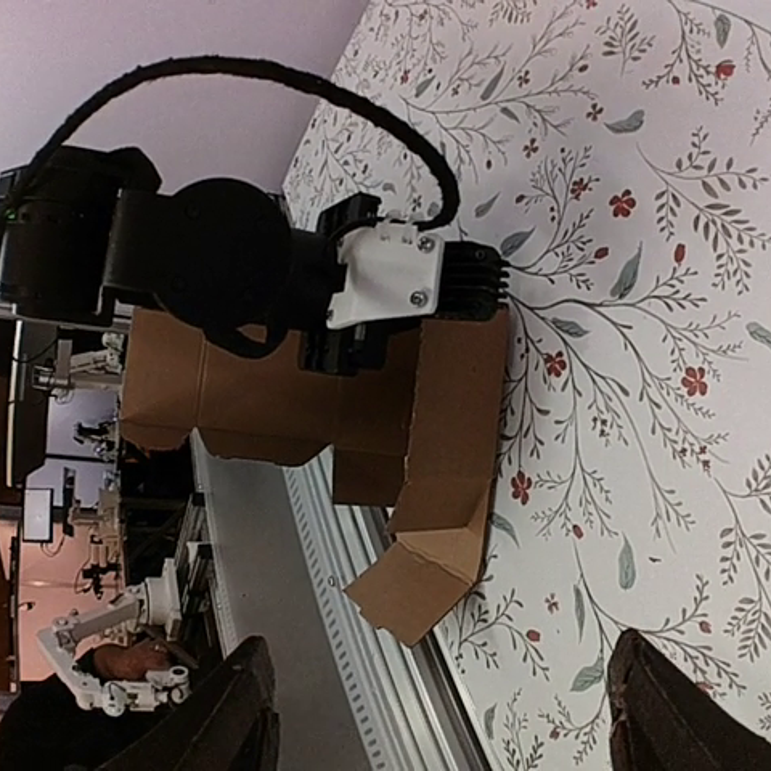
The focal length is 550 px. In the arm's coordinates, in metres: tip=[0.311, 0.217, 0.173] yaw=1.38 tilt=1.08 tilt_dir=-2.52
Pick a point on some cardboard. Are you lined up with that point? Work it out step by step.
Cardboard: pixel (426, 458)
Where the gripper would land, going straight down: (766, 556)
Offset right in the image ≈ -0.165 m
Offset up in the image ≈ 0.057 m
Image right, in the arm's axes = (cos(yaw), sin(yaw)) = (cos(1.38), sin(1.38)) = (0.190, 0.982)
Image up, in the arm's axes = (-sin(yaw), cos(yaw)) = (-0.982, 0.190)
Move = offset right × image right + offset up × image up = -0.165 × (0.190, 0.982) + 0.057 × (-0.982, 0.190) = (-0.087, -0.151) m
Goal = tip + move = (0.311, 0.217) + (-0.087, -0.151) = (0.224, 0.066) m
Length of the move = √((-0.087)² + (-0.151)²) = 0.174 m
Lined up (within 0.02 m)? 0.174 ≥ 0.02, so no
